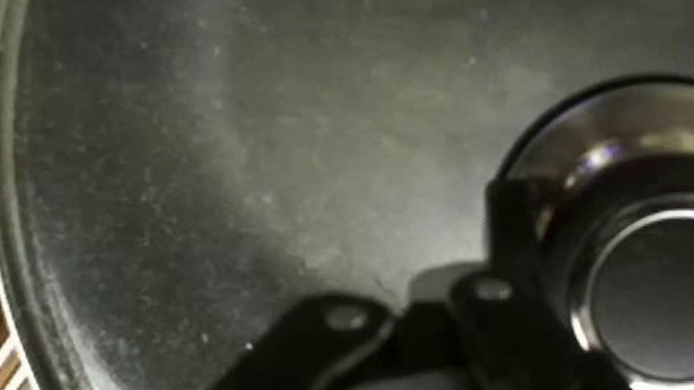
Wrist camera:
### Need depth of point column 641, row 154 from the camera. Use mm. Leave out the unit.
164

### How far back from the lens is point column 630, row 279? Use mm. Leave out the unit.
160

### Where along the depth axis is point column 678, row 191, counting from the camera? Use mm. Leave out the unit.
158

### What distance separates point column 504, row 293 from the camera? Use mm. Leave out the unit.
124

### Point column 409, row 376: more than 200mm from the lens or not? Reply YES or NO.
NO

### Is point column 520, row 291 less than 65mm from the camera? Reply YES or NO.
NO

### What distance is point column 668, row 232 from the camera at? Use mm. Leave out the unit.
158

